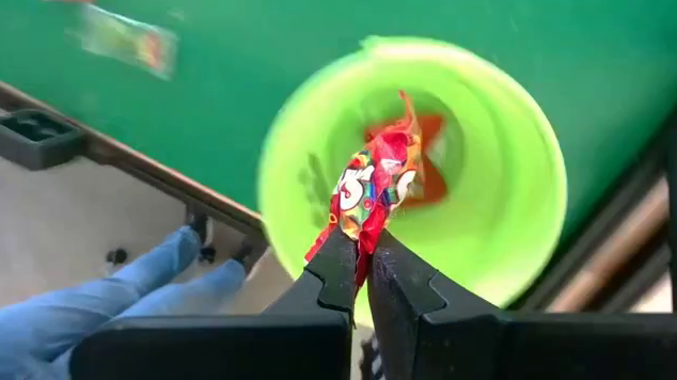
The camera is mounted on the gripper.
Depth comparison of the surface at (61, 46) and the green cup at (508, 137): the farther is the surface at (61, 46).
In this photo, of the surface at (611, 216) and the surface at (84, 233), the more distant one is the surface at (84, 233).
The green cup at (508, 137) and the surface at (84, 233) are 1.587 m apart.
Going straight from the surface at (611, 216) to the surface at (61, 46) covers 0.460 m.
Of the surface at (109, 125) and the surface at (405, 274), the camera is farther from the surface at (109, 125).
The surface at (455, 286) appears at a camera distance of 0.069 m.
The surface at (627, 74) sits 0.242 m from the camera.
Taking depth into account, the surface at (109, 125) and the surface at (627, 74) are 0.406 m apart.
